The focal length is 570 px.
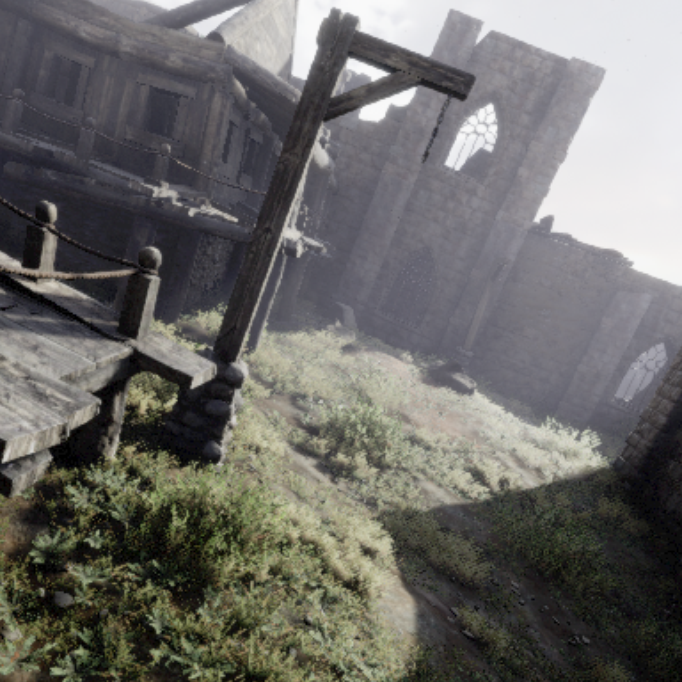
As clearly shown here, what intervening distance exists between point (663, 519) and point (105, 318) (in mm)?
11575

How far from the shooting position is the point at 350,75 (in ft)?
101

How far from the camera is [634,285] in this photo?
2352 centimetres

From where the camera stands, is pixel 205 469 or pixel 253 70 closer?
pixel 205 469

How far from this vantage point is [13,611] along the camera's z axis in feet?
10.3

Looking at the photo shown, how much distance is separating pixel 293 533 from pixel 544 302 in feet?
66.8

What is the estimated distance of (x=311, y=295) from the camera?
77.7ft

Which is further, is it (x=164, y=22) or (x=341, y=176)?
(x=341, y=176)

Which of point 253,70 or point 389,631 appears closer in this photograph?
point 389,631

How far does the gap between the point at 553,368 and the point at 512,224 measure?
5.99 meters

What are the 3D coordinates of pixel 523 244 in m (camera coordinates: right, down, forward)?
(6.89, -3.67, 23.27)

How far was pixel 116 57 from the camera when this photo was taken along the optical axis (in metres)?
12.3

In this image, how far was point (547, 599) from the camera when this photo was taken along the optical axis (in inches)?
317

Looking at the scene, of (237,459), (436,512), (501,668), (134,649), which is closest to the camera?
(134,649)

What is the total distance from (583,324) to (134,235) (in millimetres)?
18840

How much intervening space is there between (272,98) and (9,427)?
11.2 meters

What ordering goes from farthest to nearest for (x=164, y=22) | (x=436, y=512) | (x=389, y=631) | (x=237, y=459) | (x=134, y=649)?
1. (x=164, y=22)
2. (x=436, y=512)
3. (x=237, y=459)
4. (x=389, y=631)
5. (x=134, y=649)

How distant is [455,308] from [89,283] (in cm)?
1525

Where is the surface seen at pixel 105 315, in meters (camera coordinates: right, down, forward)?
(-2.17, -0.23, 5.03)

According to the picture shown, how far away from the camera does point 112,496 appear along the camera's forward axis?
14.3 feet

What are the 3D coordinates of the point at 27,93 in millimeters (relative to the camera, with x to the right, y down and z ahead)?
(-7098, -5573, 12477)

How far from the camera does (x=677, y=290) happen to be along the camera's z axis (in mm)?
23506

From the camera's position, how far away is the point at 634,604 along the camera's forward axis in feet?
28.9
